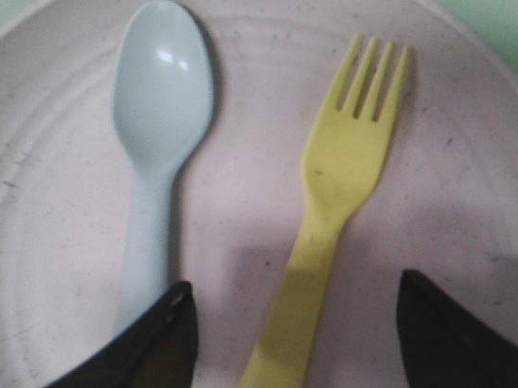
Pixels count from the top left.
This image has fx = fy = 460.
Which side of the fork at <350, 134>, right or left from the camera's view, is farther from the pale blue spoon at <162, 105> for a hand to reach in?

Right

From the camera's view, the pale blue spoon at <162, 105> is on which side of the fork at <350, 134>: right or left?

Left

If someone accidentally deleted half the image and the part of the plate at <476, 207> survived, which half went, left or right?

Left

